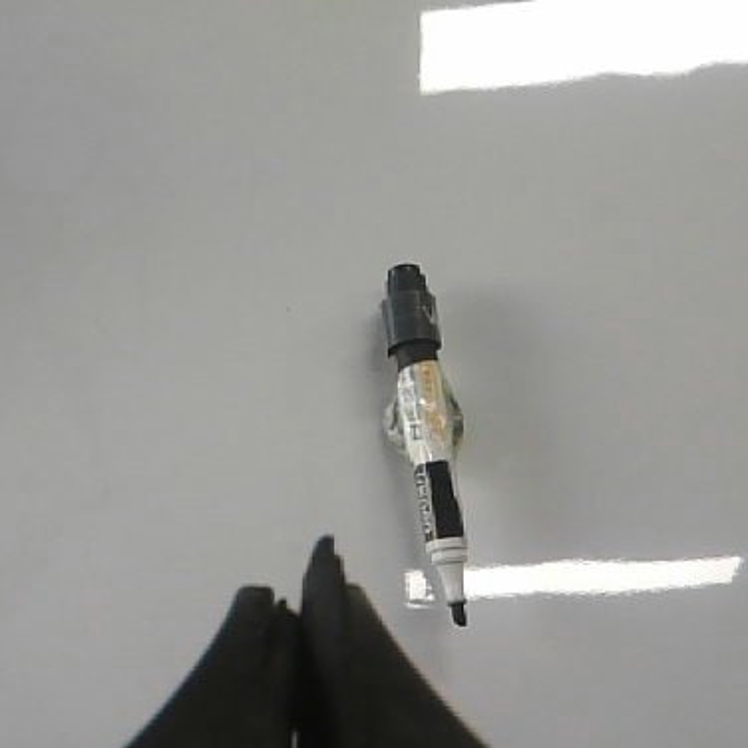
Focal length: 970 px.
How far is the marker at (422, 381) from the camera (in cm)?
37.0
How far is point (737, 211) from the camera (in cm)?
39.8
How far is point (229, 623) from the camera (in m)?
0.115
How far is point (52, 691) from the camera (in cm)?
36.4
